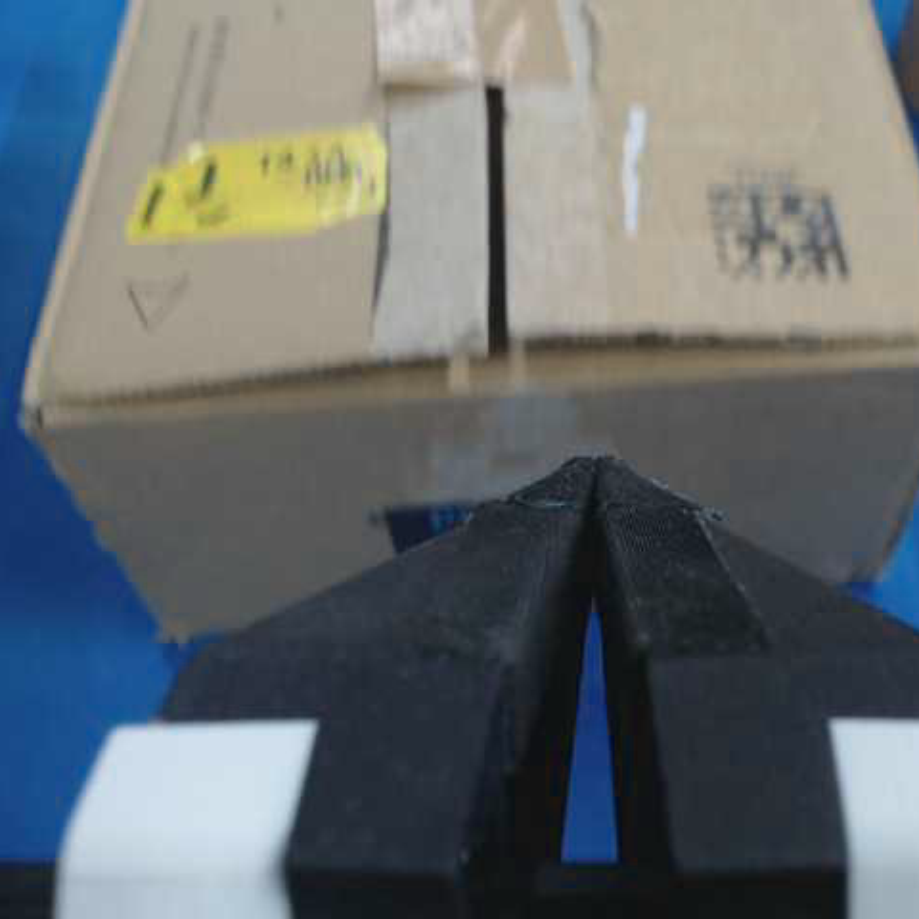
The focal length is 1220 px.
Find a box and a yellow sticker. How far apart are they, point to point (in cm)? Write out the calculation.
Box: at (669, 259), depth ≈ 27.0 cm
Yellow sticker: at (290, 182), depth ≈ 28.4 cm
Difference in the image plane ≈ 9.0 cm
Depth difference = 28.4 - 27.0 = 1.4 cm
Straight-line distance = sqrt(difference in the image plane^2 + depth difference^2) = sqrt(9.0^2 + 1.4^2) = 9.1 cm
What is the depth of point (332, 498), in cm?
28.0
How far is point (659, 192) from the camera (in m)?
0.285
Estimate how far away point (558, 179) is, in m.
0.285
